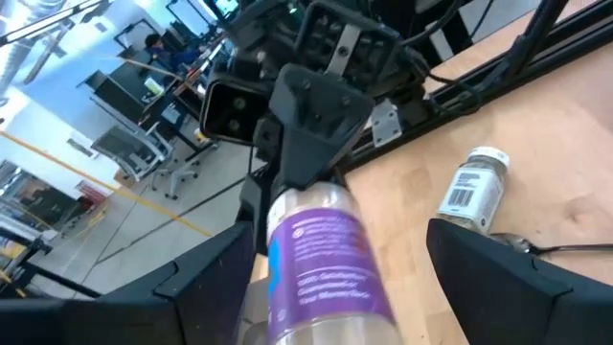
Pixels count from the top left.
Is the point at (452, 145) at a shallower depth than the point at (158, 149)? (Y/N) Y
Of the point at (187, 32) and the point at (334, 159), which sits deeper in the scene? the point at (187, 32)
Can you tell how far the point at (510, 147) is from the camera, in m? around 0.384 metres
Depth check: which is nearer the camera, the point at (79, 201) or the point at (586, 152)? the point at (586, 152)
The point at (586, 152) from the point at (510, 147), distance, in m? around 0.075 metres
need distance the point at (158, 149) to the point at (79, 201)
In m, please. around 2.465 metres
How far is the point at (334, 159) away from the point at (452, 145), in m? around 0.350 metres
